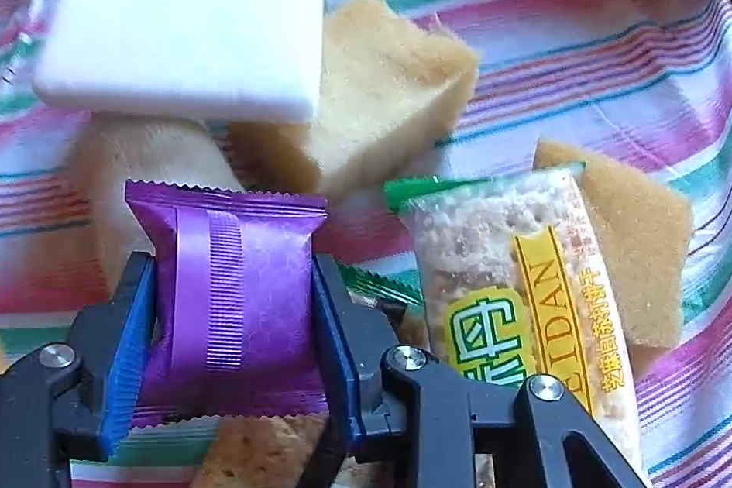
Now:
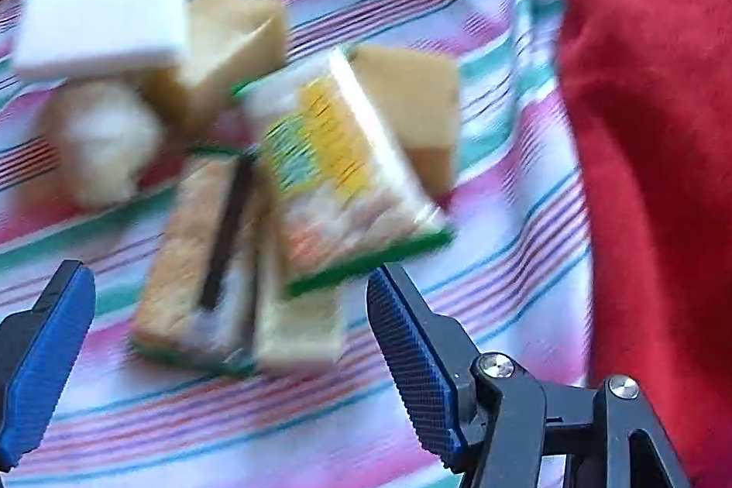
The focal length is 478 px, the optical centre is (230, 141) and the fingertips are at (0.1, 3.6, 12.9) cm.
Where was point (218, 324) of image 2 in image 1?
out of view
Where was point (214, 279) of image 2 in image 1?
out of view
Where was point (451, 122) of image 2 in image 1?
[676, 306]
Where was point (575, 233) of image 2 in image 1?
out of view
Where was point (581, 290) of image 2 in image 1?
out of view
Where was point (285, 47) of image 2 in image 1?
[457, 112]
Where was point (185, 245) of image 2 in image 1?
[282, 425]
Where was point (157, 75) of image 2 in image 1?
[261, 128]
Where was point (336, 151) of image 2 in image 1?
[564, 375]
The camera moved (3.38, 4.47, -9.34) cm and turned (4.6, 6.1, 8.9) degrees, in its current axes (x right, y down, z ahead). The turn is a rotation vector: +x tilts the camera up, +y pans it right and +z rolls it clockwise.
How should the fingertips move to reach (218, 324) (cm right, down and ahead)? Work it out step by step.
In image 1: out of view, so can't triangulate
Depth by eye ≈ 18.3 cm
Right of the camera ≈ -0.5 cm
Down from the camera ≈ 7.4 cm
Offset = (right, down, depth) - fingertips = (-0.5, 7.4, 18.3) - (0.1, 3.6, 12.9) = (-0.6, 3.8, 5.4) cm
Between the fingers? no
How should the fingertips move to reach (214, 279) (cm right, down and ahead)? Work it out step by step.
In image 1: out of view, so can't triangulate
Depth by eye ≈ 19.5 cm
Right of the camera ≈ -0.7 cm
Down from the camera ≈ 5.8 cm
Offset = (right, down, depth) - fingertips = (-0.7, 5.8, 19.5) - (0.1, 3.6, 12.9) = (-0.8, 2.2, 6.6) cm
Between the fingers? no
